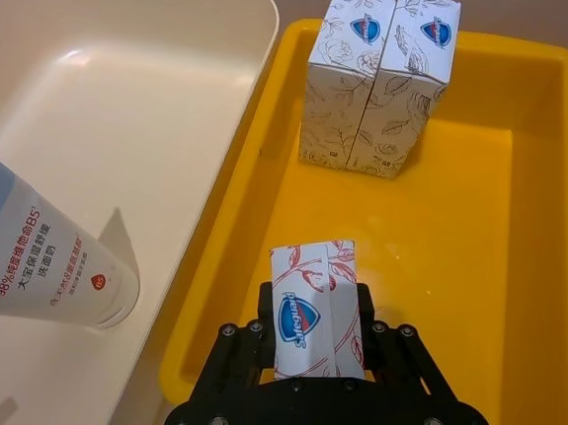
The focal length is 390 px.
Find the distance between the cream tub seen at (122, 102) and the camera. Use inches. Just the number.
13.4
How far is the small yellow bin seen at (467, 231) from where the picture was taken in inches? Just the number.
10.1
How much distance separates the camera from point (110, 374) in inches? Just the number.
9.6
